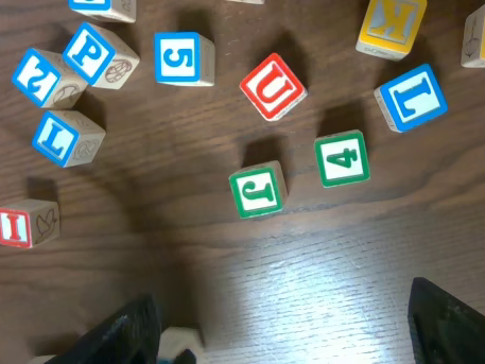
which way must the wooden cube at column 27, row 219 travel sideways to end up centred in the photo?
(1) left (2) right
2
Someone wants to drag the block at column 272, row 86 to the wooden cube at column 27, row 219. Do they drag it right or left in the picture?
(1) right (2) left
2
With an aperture of 0.06 m, is the gripper wide enough for the block at column 272, row 86?
(1) No (2) Yes
2
